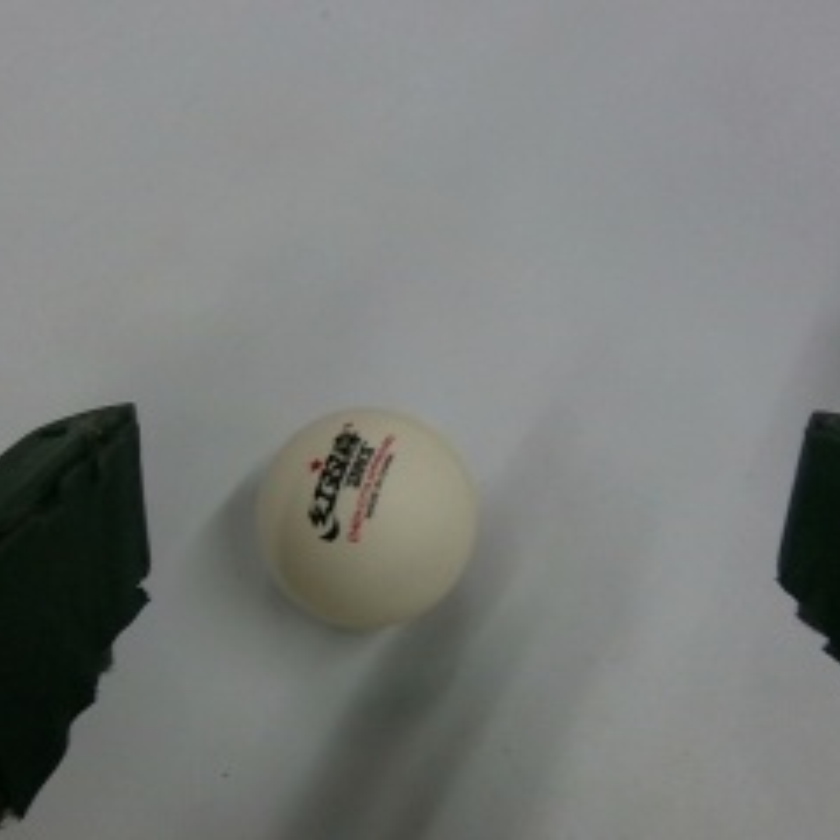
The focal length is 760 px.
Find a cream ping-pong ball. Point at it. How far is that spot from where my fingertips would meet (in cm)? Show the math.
Where the fingertips would meet: at (464, 464), depth ~ 11.2 cm
Cream ping-pong ball: at (365, 498), depth ~ 12.0 cm
Forward = object depth - fingertip depth = 12.0 - 11.2 = 0.8 cm
Right of the fingertips ~ -1.5 cm
Down from the fingertips ~ 0.6 cm
Distance = sqrt(forward**2 + right**2 + down**2) = sqrt(0.8**2 + (-1.5)**2 + 0.6**2) = 1.8 cm
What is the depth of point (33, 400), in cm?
16.4
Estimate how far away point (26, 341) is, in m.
0.17
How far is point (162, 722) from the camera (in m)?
0.14
